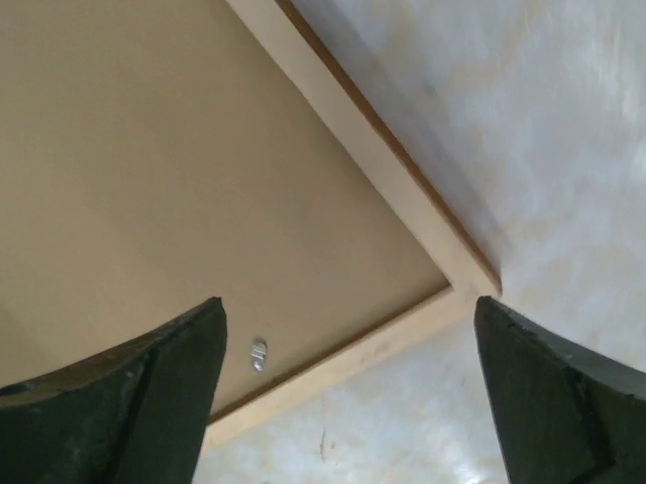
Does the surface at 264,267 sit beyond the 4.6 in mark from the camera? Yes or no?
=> yes
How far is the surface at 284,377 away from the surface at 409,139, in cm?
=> 15.7
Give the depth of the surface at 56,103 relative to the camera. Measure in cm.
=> 23.7
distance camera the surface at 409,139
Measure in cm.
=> 19.0
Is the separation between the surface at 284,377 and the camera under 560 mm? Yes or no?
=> yes
